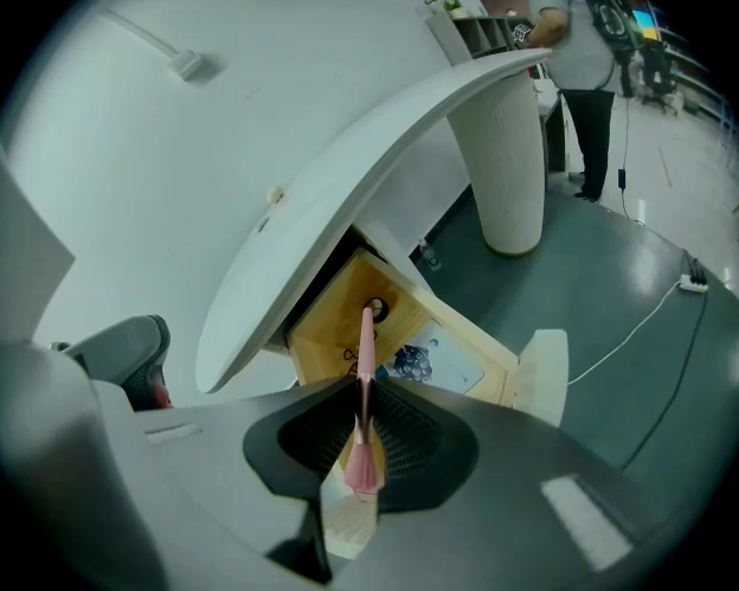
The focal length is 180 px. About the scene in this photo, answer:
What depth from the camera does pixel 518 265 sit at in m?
0.650

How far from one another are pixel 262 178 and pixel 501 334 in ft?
3.396

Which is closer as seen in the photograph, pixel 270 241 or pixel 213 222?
pixel 270 241

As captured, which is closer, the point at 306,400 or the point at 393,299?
the point at 306,400

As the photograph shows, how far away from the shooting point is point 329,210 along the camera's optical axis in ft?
0.429

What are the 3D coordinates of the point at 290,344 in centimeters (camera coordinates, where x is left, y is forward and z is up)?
(14.4, 30.7, -8.9)

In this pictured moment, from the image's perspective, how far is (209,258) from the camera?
0.510 m

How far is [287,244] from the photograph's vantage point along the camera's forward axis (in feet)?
0.522

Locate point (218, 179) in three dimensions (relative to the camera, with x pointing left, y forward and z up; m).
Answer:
(0.485, 0.408, 0.370)

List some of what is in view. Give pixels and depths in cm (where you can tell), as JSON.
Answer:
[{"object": "open wooden drawer", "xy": [336, 348], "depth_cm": 36.8}, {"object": "picture card", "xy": [421, 363], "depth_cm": 26.3}, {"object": "dark ring", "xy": [377, 310]}, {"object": "thin pink stick", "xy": [365, 360], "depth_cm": 11.7}]

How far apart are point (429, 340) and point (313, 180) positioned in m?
0.317

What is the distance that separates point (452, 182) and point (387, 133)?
2.927 ft

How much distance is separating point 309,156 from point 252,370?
1028mm

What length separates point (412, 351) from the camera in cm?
27.8

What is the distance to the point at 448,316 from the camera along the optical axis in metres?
0.166

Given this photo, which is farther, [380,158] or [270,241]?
[270,241]

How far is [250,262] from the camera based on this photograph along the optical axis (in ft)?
0.838

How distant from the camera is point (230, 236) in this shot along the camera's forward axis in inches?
20.32
